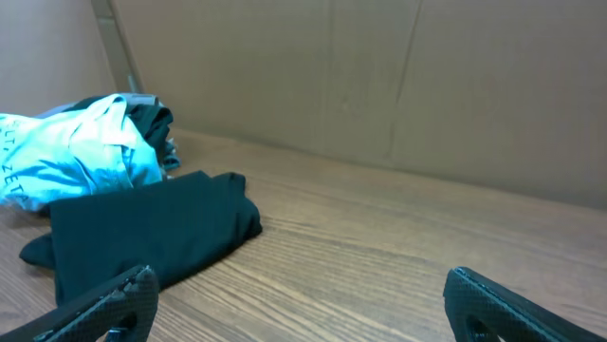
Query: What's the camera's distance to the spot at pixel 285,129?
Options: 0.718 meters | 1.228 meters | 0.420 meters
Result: 0.718 meters
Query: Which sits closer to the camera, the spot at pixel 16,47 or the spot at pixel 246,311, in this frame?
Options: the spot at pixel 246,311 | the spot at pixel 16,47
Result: the spot at pixel 246,311
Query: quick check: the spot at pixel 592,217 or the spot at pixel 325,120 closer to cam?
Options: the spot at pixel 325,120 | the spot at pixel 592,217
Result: the spot at pixel 592,217
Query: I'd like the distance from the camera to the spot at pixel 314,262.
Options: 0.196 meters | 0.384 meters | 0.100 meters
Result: 0.384 meters
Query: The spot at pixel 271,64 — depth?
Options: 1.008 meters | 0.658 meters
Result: 0.658 meters
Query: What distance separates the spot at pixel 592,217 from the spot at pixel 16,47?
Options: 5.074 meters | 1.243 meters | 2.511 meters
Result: 1.243 meters
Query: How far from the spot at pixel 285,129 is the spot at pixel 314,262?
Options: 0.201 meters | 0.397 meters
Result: 0.397 meters
